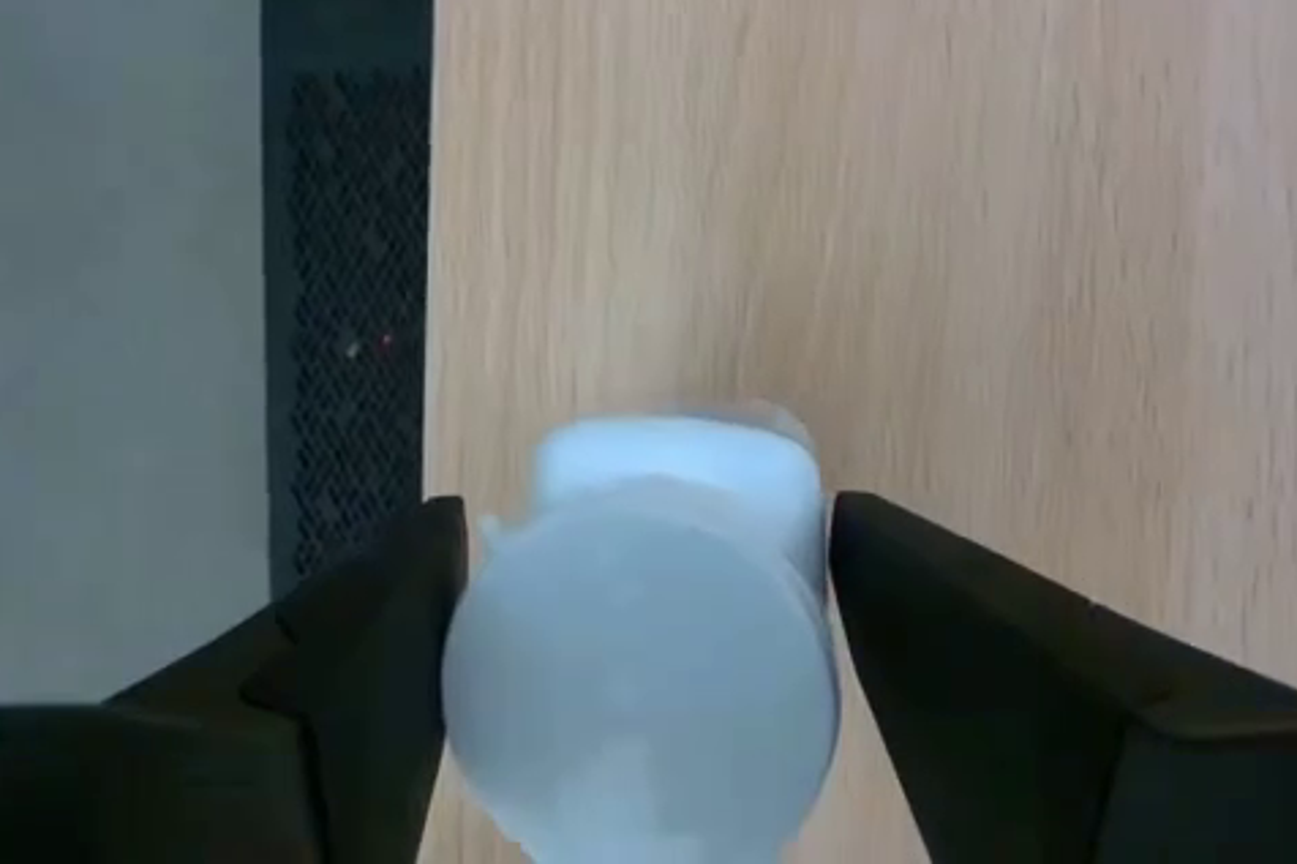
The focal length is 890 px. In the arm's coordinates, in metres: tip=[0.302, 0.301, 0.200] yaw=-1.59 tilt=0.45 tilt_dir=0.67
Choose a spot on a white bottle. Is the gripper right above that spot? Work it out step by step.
White bottle: at (641, 633)
Spot straight below the gripper: (648, 537)
Offset right in the image ≈ 0.005 m
Offset up in the image ≈ -0.004 m
Image right, in the arm's axes = (cos(yaw), sin(yaw)) = (cos(-1.59), sin(-1.59)) = (-0.019, -1.000)
Image up, in the arm's axes = (-sin(yaw), cos(yaw)) = (1.000, -0.019)
Move = offset right × image right + offset up × image up = 0.005 × (-0.019, -1.000) + (-0.004) × (1.000, -0.019) = (-0.004, -0.005) m
Goal = tip + move = (0.302, 0.301) + (-0.004, -0.005) = (0.298, 0.296) m
Length of the move = √((-0.004)² + (-0.005)²) = 0.006 m
Lined up (within 0.02 m)? 0.006 < 0.02, so yes
